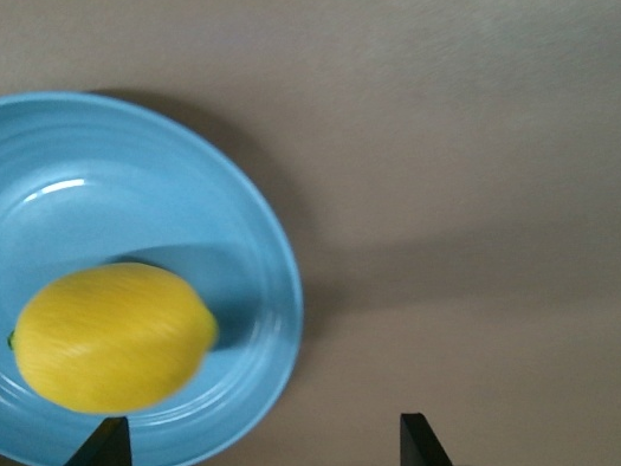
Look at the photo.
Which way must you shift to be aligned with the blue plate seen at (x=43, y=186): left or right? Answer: Easy: left.
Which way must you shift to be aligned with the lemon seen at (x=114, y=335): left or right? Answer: Easy: left.
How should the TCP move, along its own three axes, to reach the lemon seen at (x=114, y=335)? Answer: Move 59mm to the left, 27mm up and 15mm forward.
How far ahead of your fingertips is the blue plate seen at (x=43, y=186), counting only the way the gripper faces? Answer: 54mm ahead.
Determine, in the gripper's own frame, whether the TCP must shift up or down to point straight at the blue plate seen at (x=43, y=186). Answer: It's up in the gripper's frame.
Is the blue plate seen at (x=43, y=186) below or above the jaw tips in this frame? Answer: In the frame, the blue plate seen at (x=43, y=186) is above the jaw tips.
